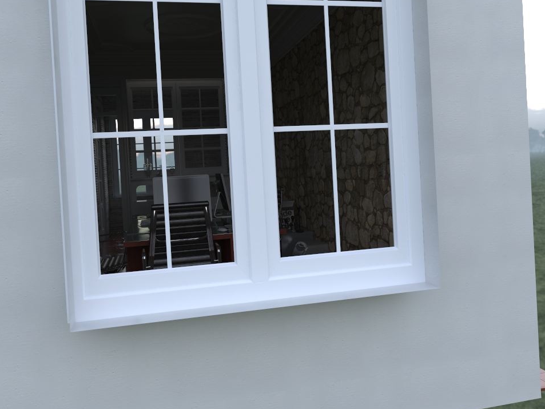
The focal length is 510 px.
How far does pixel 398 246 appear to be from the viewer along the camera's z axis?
2300 mm

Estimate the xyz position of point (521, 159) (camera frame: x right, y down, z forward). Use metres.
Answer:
(1.27, -0.23, 2.57)

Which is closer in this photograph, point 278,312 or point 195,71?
point 278,312

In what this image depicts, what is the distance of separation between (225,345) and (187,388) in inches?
9.4

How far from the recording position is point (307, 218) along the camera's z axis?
638 cm

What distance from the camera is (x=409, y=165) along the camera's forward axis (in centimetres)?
228

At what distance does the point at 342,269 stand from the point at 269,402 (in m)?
0.69

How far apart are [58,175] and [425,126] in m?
1.57

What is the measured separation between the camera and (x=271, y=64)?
750 cm

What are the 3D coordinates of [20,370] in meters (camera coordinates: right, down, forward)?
(-1.01, 0.66, 2.08)

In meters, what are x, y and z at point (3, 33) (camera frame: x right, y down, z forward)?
(-1.07, -0.68, 1.98)

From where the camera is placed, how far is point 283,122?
715cm

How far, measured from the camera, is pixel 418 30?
2.20 metres

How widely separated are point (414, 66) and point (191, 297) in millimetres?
1407

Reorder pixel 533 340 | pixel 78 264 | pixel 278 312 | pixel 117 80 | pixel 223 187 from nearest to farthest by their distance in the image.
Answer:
1. pixel 78 264
2. pixel 278 312
3. pixel 533 340
4. pixel 223 187
5. pixel 117 80

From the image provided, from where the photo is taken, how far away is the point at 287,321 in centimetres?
233

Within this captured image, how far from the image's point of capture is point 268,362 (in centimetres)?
231

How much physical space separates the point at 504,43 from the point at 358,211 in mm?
2429

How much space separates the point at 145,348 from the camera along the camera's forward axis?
2186 mm

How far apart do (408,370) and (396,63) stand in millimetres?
1451

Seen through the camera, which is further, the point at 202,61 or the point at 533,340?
the point at 202,61

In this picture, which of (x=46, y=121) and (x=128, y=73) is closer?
(x=46, y=121)

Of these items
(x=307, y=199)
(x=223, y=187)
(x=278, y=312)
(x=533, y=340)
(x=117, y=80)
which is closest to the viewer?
(x=278, y=312)
